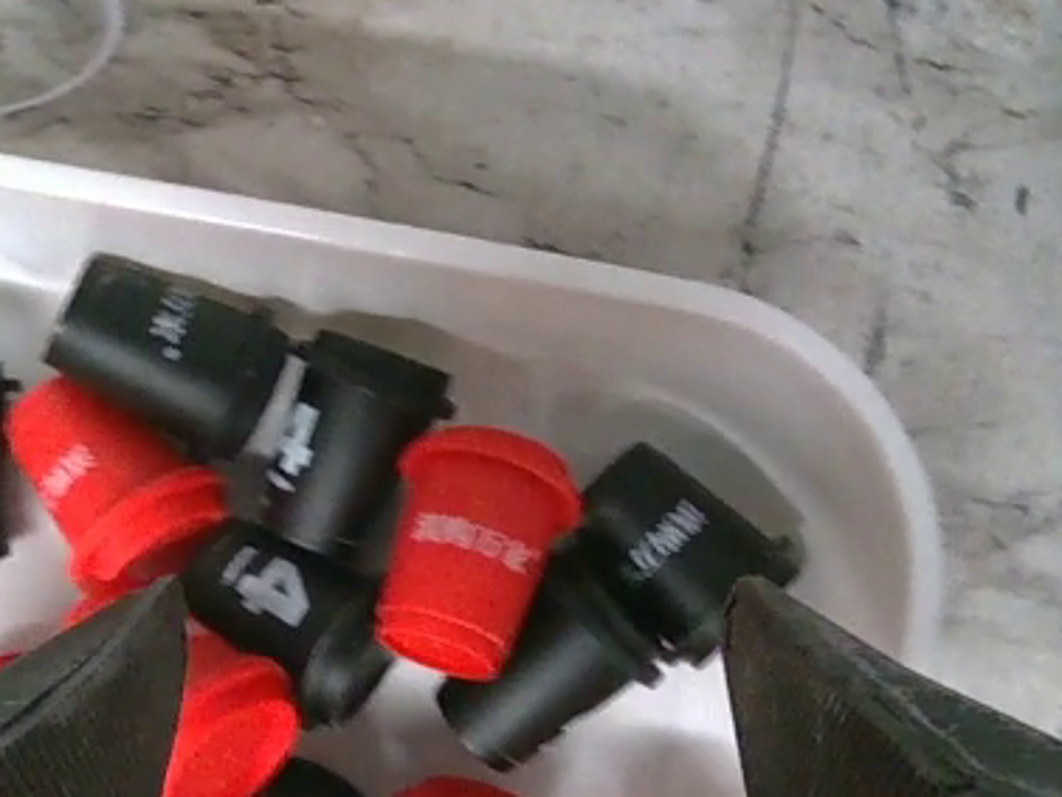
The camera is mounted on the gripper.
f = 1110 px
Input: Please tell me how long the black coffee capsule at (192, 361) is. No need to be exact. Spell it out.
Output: forty-three millimetres
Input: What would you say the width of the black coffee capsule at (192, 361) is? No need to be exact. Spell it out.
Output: twenty-six millimetres
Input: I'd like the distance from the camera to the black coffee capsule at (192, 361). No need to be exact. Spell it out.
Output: two hundred eighteen millimetres
